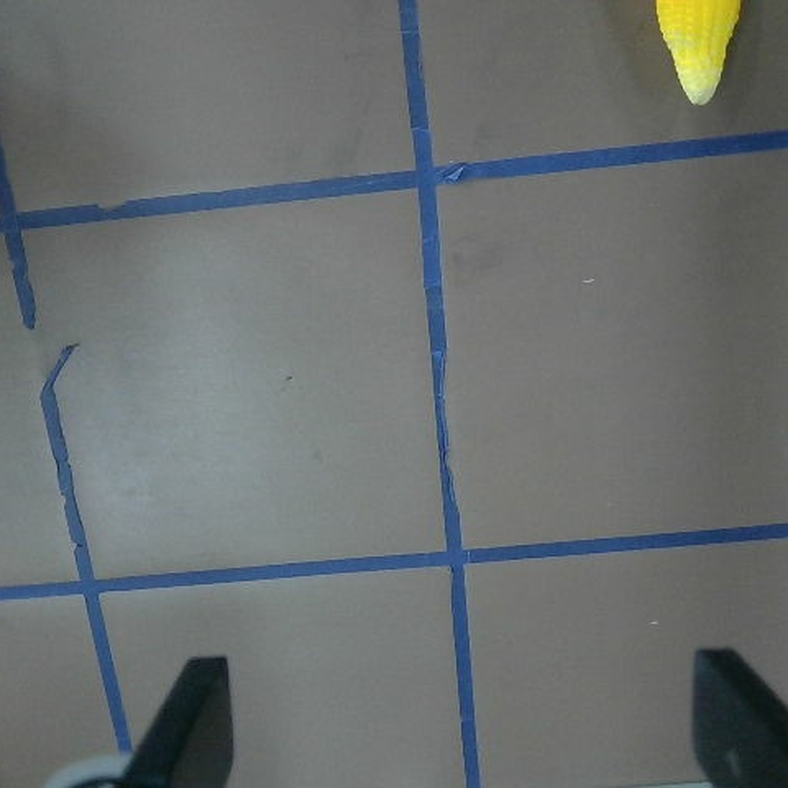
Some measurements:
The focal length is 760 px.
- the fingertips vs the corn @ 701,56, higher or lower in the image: lower
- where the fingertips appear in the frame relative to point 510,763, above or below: above
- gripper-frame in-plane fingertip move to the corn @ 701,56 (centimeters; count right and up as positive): [14.0, 20.7]
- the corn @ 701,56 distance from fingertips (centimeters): 35.7
